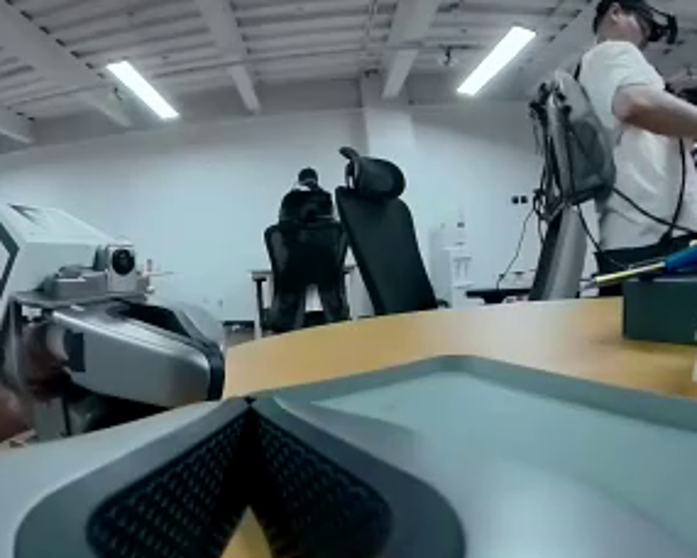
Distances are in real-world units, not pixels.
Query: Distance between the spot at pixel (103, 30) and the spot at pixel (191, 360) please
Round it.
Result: Approximately 12 feet.
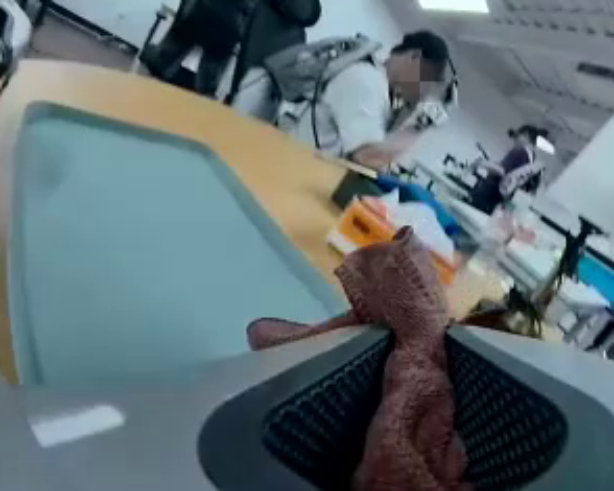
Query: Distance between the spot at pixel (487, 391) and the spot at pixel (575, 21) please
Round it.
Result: Approximately 13 feet.
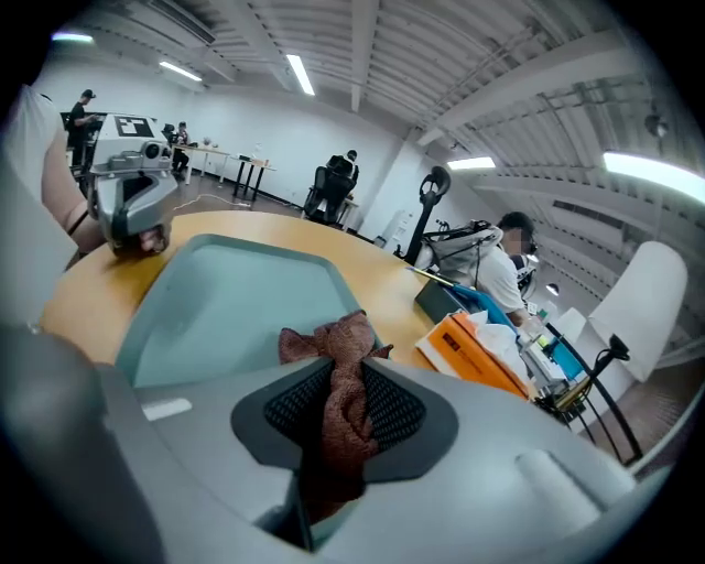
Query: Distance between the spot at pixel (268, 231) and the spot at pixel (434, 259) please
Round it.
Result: Approximately 2 feet.
